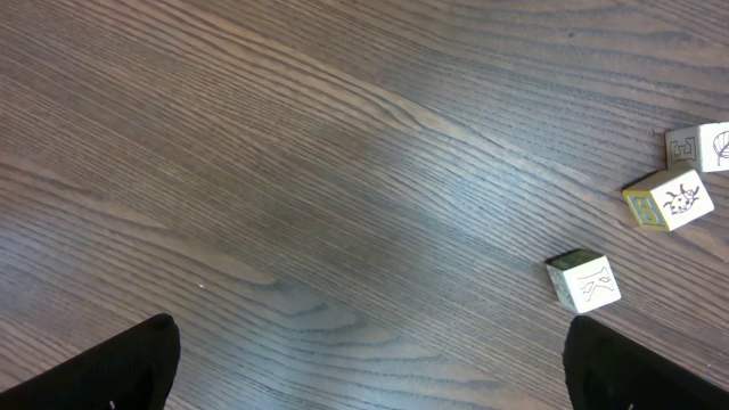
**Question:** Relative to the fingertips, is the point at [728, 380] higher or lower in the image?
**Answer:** lower

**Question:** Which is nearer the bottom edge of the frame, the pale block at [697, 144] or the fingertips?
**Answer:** the fingertips

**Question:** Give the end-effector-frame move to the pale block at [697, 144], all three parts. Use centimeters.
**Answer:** right 21.3, then up 0.4, then forward 15.8

